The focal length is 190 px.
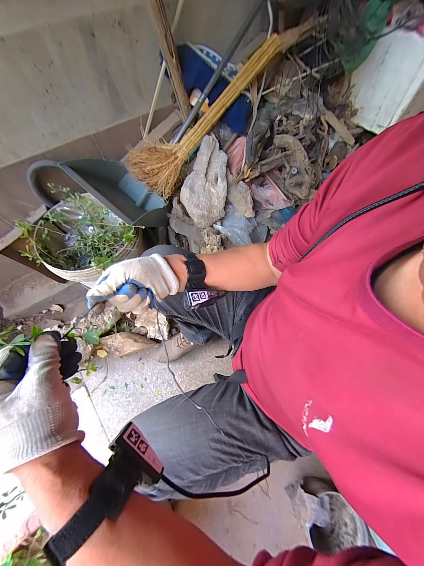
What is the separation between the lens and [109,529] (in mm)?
164

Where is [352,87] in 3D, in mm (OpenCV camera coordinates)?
(477, -663, 648)

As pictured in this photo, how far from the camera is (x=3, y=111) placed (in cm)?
51.2

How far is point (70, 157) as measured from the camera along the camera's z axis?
66.5 centimetres

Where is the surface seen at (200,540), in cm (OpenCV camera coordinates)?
(-1.2, 26.1, 19.4)

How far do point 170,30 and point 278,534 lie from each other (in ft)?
5.11

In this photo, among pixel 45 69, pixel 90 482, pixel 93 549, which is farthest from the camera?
pixel 45 69

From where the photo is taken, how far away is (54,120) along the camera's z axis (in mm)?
579

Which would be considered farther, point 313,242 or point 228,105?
point 228,105

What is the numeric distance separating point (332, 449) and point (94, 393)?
2.694 ft

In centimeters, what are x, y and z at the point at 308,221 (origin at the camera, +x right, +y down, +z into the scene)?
(13.3, -8.5, 26.4)

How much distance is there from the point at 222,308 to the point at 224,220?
0.34m

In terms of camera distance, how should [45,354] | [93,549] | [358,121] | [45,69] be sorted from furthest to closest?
[358,121], [45,69], [45,354], [93,549]

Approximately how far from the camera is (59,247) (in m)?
0.65

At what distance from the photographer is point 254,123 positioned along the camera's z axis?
1.996ft

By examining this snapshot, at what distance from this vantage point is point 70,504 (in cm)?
16.3

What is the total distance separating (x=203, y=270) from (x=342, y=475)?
285mm

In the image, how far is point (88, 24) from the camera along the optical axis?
0.51 metres

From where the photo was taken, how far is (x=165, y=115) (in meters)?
0.75

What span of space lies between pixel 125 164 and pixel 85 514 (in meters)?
0.76

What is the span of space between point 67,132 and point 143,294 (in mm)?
684
